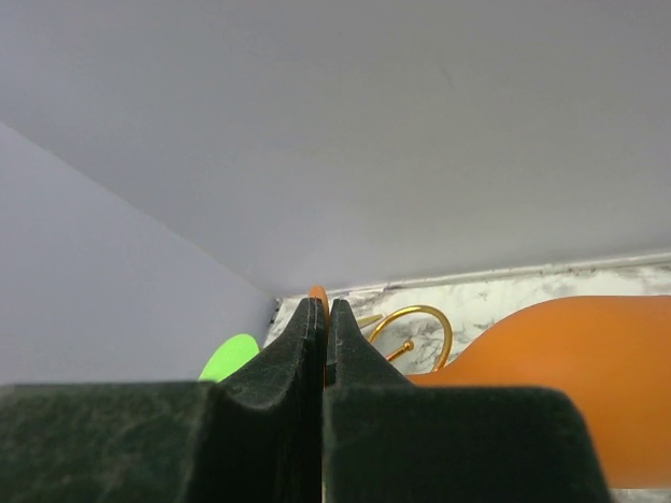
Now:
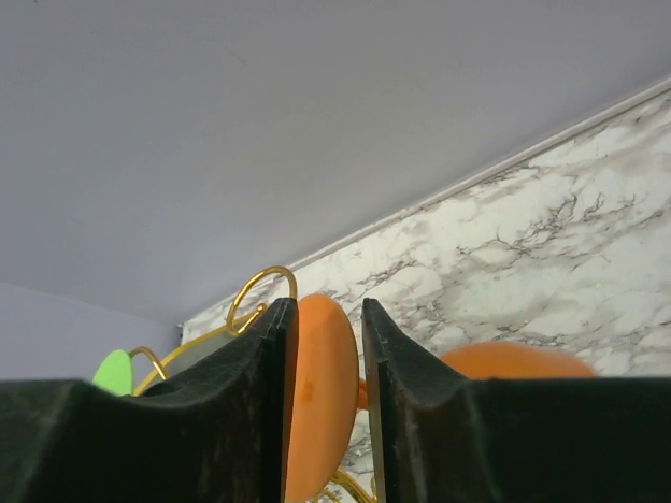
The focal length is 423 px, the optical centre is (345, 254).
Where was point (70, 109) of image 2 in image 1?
[265, 84]
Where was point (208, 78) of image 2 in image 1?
[404, 86]
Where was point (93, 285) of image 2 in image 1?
[218, 241]
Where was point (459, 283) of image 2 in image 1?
hidden
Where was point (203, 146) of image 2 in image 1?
[371, 148]
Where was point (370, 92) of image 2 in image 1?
[569, 140]
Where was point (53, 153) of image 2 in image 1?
[233, 119]
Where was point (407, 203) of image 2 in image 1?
[555, 260]
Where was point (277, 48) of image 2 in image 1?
[489, 73]
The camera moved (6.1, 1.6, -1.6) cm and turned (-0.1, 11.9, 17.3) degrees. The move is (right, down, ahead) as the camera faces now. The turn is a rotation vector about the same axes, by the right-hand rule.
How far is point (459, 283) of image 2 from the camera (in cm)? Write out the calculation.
In image 1: hidden, so can't triangulate
Depth ≈ 52.6 cm
